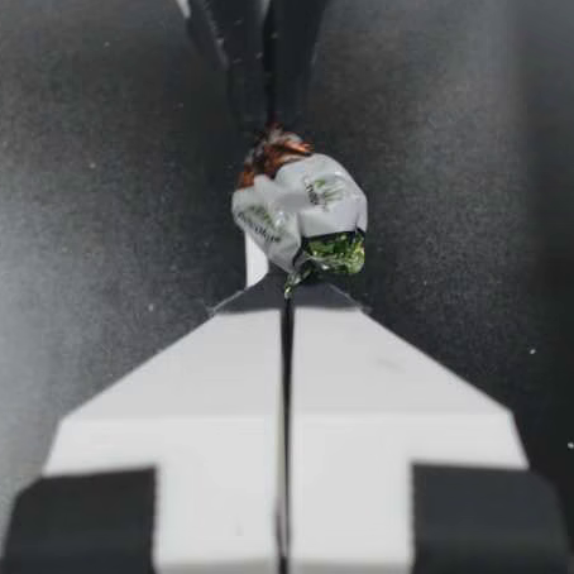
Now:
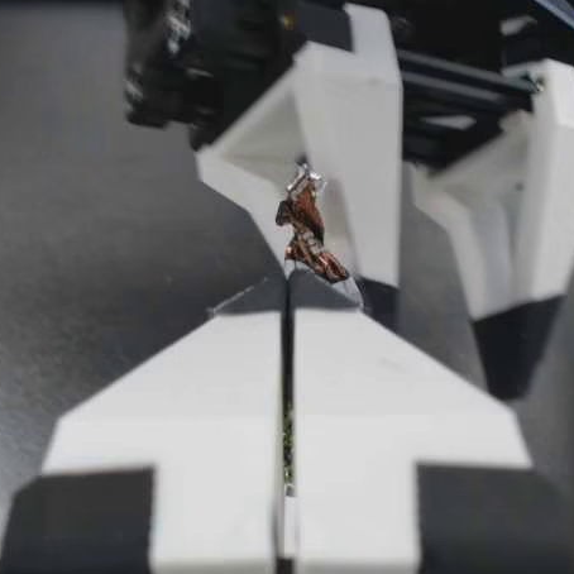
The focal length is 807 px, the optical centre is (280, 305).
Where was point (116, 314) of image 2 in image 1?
[58, 89]
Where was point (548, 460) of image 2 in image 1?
[504, 213]
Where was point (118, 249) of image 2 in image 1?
[50, 14]
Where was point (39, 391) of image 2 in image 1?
out of view
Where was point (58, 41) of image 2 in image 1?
out of view
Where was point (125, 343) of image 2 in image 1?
[72, 120]
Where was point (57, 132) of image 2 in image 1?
out of view
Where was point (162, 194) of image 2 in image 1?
out of view
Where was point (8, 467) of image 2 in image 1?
out of view
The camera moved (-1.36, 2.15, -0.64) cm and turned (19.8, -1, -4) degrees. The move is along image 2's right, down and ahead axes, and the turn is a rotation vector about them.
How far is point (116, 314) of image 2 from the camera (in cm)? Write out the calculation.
Same point in image 1: (58, 89)
Lens distortion: small
Corrected for the turn = (58, 89) rotated by (-19.8, 1, 4) degrees = (86, 359)
Shift in y = 359 - 314 = 45 px
Pixels from centre = 359 - 305 = 54 px
Depth = (focal length * move down - pixels from centre * move ahead) / shift = (807 * 2.15 - 54 * (-0.64)) / 45 = (1735.05 - (-34.56)) / 45 = 1769.61 / 45 = 39.3 cm
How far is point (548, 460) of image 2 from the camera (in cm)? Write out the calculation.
Same point in image 1: (504, 213)
Lens distortion: small
Corrected for the turn = (504, 213) rotated by (-19.8, 1, 4) degrees = (521, 513)
Shift in y = 513 - 460 = 53 px
Pixels from centre = 513 - 305 = 208 px
Depth = (focal length * move down - pixels from centre * move ahead) / shift = (807 * 2.15 - 208 * (-0.64)) / 53 = (1735.05 - (-133.12)) / 53 = 1868.17 / 53 = 35.2 cm
